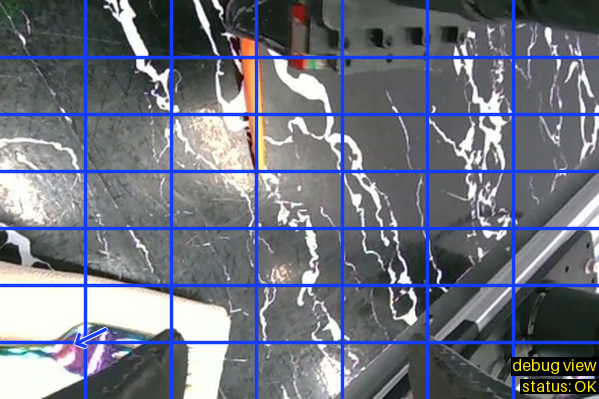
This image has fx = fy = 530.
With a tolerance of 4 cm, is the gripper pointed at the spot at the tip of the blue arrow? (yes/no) No
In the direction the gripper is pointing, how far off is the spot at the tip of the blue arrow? Roughly 3.5 cm
